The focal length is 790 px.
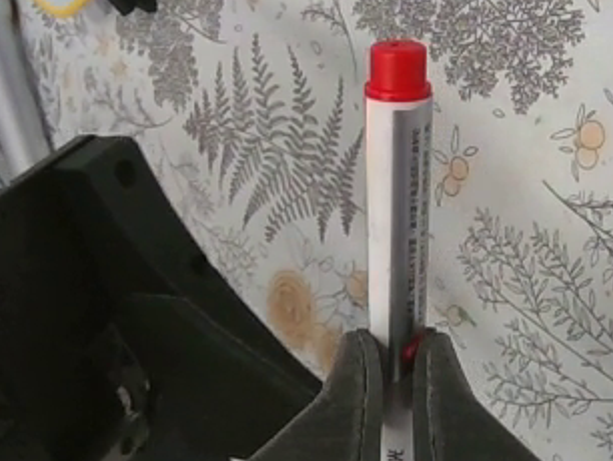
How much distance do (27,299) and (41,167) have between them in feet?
0.111

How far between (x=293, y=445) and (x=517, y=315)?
20.9cm

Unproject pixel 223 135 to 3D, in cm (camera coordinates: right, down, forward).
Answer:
(-4.4, -5.2, 44.0)

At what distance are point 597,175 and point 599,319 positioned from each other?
49mm

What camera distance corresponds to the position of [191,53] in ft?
1.510

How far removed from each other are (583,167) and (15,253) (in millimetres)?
176

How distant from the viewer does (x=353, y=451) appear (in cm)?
9.0

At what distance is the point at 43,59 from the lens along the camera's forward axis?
2.102 ft

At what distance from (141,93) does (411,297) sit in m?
0.408

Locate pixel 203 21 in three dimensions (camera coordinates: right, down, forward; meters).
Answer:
(-0.056, -0.115, 0.447)

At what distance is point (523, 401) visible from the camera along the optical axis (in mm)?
286

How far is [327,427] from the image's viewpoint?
0.098m

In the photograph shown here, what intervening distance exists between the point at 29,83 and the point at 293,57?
343 mm

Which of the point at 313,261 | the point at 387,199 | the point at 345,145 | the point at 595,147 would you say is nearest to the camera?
the point at 387,199

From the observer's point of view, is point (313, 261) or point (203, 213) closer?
point (313, 261)

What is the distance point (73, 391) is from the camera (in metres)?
0.216

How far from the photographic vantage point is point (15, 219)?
0.659 feet

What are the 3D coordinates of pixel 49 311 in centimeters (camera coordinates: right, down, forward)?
(-6.4, 2.1, 20.9)

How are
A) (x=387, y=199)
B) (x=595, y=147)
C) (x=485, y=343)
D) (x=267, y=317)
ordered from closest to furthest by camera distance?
(x=387, y=199) → (x=595, y=147) → (x=485, y=343) → (x=267, y=317)

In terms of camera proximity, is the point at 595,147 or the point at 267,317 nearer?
the point at 595,147

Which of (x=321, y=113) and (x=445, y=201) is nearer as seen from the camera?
(x=445, y=201)

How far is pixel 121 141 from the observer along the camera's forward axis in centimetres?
21.9

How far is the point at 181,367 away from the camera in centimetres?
22.5
